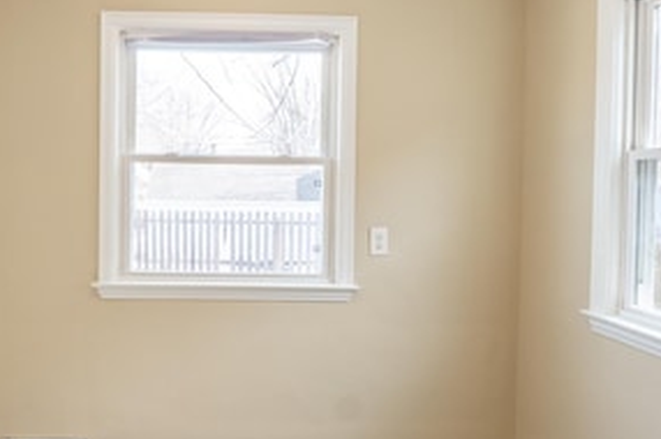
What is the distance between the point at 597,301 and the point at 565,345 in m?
0.31

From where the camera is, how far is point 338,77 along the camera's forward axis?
2941mm

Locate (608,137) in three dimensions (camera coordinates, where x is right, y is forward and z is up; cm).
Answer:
(99, 249, 31)

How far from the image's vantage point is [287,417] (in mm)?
2957

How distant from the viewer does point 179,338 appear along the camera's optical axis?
285cm

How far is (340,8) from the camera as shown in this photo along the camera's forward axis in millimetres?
2912

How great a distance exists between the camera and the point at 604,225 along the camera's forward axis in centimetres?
252

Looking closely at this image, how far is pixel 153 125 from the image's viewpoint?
2.83m

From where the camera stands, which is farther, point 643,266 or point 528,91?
point 528,91

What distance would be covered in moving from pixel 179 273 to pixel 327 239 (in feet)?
2.37

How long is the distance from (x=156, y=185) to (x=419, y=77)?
1.34m

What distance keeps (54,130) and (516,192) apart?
2.19 meters

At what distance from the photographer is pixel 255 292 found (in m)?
2.89

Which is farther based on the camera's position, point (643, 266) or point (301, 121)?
point (301, 121)

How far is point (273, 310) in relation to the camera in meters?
2.92

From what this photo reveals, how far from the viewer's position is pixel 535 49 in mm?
3021

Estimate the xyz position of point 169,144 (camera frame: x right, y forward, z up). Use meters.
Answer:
(-0.77, 2.83, 0.36)

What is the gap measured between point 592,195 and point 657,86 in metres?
0.44

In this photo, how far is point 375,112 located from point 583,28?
877 mm

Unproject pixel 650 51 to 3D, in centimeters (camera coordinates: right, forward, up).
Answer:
(110, 244, 60)
